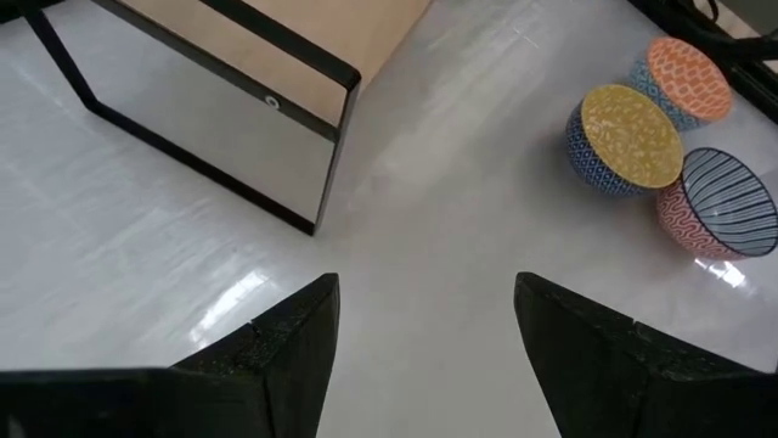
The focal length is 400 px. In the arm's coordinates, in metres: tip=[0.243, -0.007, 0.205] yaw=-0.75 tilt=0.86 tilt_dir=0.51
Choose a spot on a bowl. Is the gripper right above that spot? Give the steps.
Bowl: at (625, 150)
Spot straight below the gripper: (311, 367)
Error right in the picture ≈ 0.283 m
Error up in the picture ≈ 0.209 m
Picture right, in the arm's axes = (cos(yaw), sin(yaw)) = (cos(-0.75), sin(-0.75)) = (0.732, -0.682)
Picture up, in the arm's axes = (-sin(yaw), cos(yaw)) = (0.682, 0.732)
Move = error right * picture right + error up * picture up = 0.283 * (0.732, -0.682) + 0.209 * (0.682, 0.732) = (0.350, -0.040) m
Target = tip + move = (0.243, -0.007) + (0.350, -0.040) = (0.593, -0.047) m
Length of the move = sqrt(0.350^2 + (-0.040)^2) = 0.352 m
Lined up (within 0.02 m)? 0.352 >= 0.02, so no
